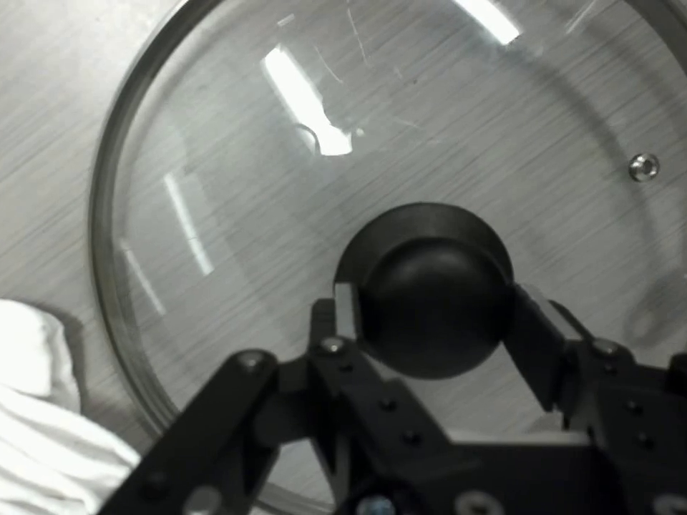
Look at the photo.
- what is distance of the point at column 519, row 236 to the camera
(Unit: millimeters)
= 229
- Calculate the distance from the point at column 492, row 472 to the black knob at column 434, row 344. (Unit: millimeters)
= 67
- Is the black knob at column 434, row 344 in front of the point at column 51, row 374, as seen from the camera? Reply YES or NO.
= YES
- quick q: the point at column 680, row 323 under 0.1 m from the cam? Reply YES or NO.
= NO
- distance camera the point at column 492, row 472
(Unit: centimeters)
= 8.9
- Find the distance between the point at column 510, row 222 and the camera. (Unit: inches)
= 8.9
